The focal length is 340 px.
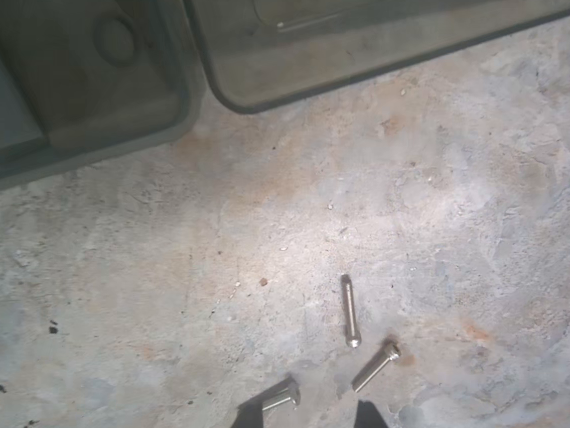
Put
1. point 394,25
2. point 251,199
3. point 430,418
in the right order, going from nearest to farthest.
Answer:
point 394,25
point 251,199
point 430,418

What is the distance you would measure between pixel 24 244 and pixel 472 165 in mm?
194

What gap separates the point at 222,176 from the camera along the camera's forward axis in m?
0.143

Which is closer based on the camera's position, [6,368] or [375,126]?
[375,126]

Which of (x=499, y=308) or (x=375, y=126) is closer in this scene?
(x=375, y=126)

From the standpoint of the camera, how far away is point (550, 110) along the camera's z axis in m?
0.137

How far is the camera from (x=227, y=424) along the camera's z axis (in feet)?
0.641

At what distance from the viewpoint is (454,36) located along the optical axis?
125mm

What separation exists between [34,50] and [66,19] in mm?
15

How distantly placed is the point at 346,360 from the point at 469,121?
129 mm

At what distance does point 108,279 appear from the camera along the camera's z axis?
0.158 meters

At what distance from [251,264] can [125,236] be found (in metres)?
0.054

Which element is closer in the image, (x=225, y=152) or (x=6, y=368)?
(x=225, y=152)

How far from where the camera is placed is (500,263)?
0.164 meters

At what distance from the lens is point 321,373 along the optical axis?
0.185m

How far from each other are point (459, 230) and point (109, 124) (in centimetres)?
15.6

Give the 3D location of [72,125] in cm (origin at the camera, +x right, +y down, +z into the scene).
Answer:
(-7.8, -3.0, 13.3)

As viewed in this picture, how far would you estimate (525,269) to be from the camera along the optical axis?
0.546 feet

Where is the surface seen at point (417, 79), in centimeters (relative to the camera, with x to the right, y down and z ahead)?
(5.3, -5.0, 13.1)

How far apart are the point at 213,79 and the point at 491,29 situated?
108 millimetres

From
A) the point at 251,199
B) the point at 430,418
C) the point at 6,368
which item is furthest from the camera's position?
the point at 430,418

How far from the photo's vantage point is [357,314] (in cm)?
17.2

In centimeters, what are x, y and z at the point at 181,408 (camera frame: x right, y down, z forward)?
(-5.5, 9.9, 18.9)
